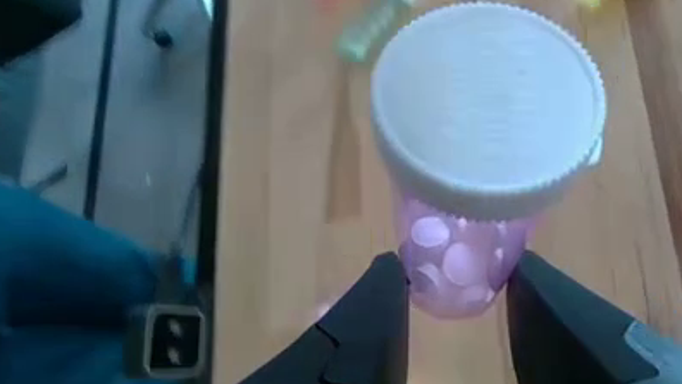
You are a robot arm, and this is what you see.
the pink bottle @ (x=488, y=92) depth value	6.7 centimeters
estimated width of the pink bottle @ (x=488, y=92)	2.5 centimeters
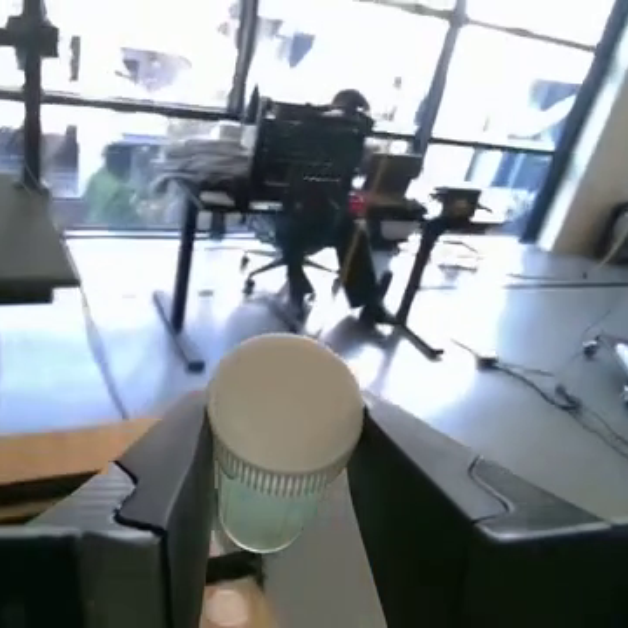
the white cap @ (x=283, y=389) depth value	9.4 centimeters
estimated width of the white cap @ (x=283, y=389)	2.6 centimeters
